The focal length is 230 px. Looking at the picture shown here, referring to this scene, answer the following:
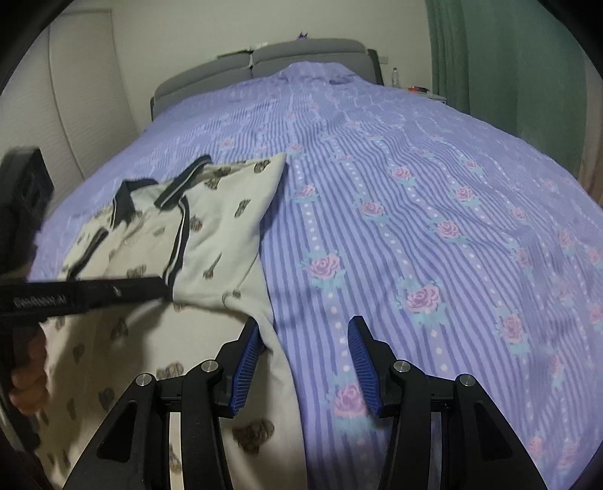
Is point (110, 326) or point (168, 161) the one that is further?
point (168, 161)

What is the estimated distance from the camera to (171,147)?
38.8 centimetres

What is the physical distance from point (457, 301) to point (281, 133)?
12.60 inches

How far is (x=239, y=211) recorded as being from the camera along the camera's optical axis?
189mm

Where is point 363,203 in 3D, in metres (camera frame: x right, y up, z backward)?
(0.046, 0.044, -0.174)

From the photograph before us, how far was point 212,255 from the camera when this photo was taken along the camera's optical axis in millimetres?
159

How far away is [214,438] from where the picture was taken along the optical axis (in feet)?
0.147

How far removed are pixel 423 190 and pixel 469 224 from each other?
0.051 metres

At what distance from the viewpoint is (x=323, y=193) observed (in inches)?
7.45

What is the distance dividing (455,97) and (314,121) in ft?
5.534

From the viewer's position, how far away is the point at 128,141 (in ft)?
5.107

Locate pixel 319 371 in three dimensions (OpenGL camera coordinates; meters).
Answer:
(0.007, -0.055, -0.105)

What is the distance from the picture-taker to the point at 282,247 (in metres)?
0.156

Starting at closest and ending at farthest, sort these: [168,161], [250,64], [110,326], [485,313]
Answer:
1. [485,313]
2. [110,326]
3. [168,161]
4. [250,64]

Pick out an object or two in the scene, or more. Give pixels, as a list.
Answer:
- grey headboard (302, 57)

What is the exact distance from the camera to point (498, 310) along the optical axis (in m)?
0.102

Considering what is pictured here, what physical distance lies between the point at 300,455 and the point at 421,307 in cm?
9.8

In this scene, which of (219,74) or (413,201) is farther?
(219,74)
